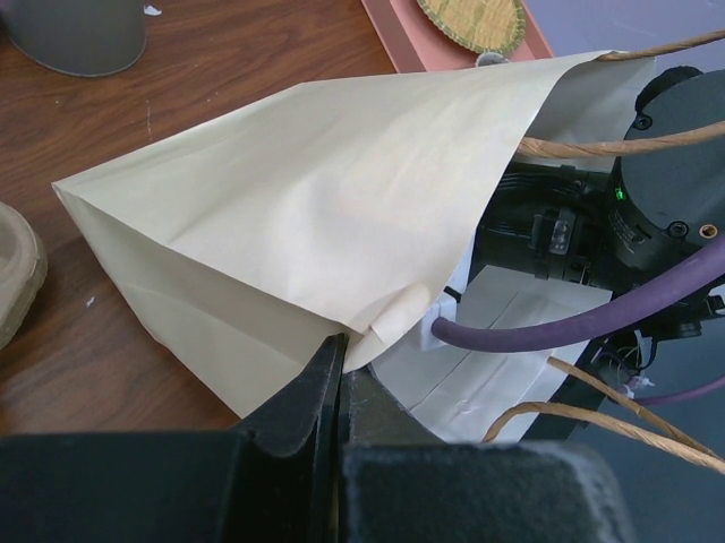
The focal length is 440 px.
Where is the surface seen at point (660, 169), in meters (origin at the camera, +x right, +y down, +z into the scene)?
(0.094, -0.034, 0.141)

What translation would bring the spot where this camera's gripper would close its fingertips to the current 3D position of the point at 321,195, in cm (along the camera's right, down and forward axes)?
(-1.0, -5.4, 1.6)

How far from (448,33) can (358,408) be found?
20.89 inches

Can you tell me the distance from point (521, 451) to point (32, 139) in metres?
0.42

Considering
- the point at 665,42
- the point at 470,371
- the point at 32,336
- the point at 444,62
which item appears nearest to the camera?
the point at 470,371

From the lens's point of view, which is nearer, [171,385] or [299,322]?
[299,322]

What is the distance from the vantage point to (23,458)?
33mm

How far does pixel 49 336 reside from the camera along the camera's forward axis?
12.10 inches

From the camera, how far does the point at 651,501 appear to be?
488mm

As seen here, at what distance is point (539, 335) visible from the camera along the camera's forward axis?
13.1 cm

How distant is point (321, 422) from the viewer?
0.266ft

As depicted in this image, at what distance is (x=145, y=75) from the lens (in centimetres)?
38.8

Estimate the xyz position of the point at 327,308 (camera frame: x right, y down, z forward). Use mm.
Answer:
(-13, 10, 138)

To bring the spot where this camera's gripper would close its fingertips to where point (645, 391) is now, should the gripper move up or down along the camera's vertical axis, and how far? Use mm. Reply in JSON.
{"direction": "down", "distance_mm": 117}

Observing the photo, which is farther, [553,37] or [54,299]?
[553,37]

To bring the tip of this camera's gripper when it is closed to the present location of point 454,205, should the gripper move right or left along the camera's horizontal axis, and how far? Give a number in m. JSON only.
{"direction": "right", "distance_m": 0.036}

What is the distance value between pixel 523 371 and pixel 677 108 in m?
0.15

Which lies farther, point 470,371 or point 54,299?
point 54,299

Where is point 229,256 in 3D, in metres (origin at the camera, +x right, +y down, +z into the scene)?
(-0.054, -0.007, 0.170)

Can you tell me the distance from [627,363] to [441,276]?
1.552 ft

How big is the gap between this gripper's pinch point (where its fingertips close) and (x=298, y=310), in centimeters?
2.1

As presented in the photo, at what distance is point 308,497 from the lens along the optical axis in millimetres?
57

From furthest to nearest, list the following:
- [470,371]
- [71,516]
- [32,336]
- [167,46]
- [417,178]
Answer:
[167,46] > [32,336] > [470,371] > [417,178] > [71,516]

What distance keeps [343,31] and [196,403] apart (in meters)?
0.42

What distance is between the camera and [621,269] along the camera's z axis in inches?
7.84

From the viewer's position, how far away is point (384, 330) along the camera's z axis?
0.383 ft

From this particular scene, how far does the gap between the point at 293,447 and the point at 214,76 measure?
43.3 centimetres
